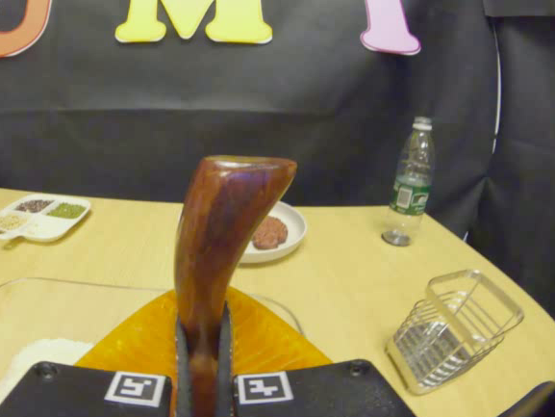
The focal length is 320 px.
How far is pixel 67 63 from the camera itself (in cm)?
47.8

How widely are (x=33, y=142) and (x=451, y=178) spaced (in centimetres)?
114.1

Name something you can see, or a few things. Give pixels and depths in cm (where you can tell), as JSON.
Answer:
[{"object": "plastic bottle", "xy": [411, 181], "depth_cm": 45.7}, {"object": "dark wooden spoon", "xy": [223, 224], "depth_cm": 8.2}, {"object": "wooden table", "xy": [350, 277], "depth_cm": 40.9}, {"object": "brown patty", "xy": [275, 232], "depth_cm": 48.1}, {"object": "wire chopstick holder", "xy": [450, 330]}]

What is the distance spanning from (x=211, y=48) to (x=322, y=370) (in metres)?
0.663

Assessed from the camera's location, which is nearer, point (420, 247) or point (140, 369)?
point (140, 369)

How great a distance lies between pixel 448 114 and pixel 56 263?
973 mm

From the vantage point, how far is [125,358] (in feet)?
0.256

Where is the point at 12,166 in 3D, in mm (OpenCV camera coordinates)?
(-611, -95, 521)

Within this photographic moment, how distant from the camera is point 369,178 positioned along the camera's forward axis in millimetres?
771

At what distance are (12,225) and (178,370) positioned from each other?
48.8cm

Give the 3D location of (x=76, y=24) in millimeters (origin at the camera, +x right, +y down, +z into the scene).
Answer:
(-413, -453, 448)

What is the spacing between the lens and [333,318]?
331mm

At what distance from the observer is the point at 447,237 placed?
53.5 cm

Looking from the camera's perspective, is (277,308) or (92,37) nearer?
(277,308)

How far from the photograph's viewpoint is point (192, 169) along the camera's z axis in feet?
2.110

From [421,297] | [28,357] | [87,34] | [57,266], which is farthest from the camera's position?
[87,34]

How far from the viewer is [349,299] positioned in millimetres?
363

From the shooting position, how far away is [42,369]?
5.6 cm
